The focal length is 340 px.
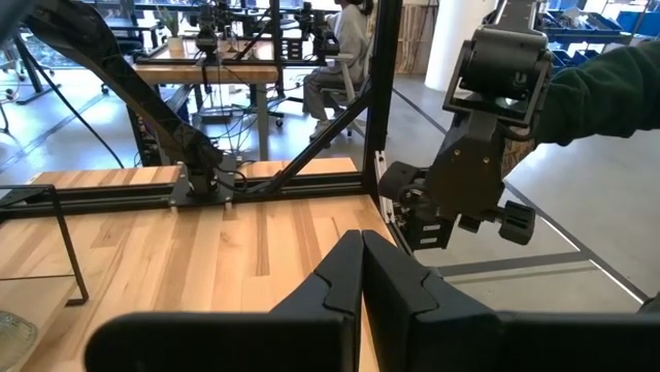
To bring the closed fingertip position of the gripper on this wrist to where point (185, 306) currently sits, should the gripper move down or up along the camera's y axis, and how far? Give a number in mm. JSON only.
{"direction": "down", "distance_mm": 155}

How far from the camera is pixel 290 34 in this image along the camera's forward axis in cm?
235.8

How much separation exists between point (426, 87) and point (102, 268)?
15.801ft

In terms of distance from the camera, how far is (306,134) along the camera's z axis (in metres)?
3.034

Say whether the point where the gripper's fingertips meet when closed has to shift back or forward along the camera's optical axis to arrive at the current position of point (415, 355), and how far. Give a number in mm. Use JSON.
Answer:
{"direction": "back", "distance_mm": 51}

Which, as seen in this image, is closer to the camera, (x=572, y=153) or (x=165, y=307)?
(x=165, y=307)

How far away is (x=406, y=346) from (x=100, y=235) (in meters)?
0.718

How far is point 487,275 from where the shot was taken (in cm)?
176.5

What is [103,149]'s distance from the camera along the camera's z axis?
2.657 m

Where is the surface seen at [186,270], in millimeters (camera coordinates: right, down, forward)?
(-243, 135, 553)

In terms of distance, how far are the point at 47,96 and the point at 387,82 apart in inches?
178.79

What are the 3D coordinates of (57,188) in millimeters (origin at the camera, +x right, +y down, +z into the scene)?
(-614, -1, 738)

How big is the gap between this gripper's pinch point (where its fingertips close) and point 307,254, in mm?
503

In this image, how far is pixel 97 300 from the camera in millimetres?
495

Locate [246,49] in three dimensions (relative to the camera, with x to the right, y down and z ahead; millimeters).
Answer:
(-493, -807, 1926)

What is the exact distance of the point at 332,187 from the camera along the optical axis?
0.775 m

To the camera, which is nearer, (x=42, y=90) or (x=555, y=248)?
(x=555, y=248)

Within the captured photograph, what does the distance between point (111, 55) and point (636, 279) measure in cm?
243.4

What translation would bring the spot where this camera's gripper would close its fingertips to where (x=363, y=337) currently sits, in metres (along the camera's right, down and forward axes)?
(0.033, 0.187, 0.353)

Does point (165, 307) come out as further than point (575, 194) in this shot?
No

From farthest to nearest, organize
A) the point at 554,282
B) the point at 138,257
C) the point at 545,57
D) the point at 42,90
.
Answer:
1. the point at 42,90
2. the point at 554,282
3. the point at 138,257
4. the point at 545,57

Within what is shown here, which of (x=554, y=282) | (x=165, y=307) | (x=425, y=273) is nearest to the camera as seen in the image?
(x=425, y=273)

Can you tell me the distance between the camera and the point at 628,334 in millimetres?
35

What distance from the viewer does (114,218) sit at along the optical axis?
2.184ft

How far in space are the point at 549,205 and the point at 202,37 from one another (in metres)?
2.475

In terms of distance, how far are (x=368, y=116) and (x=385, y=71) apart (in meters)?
0.094

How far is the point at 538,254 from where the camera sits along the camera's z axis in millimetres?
1916
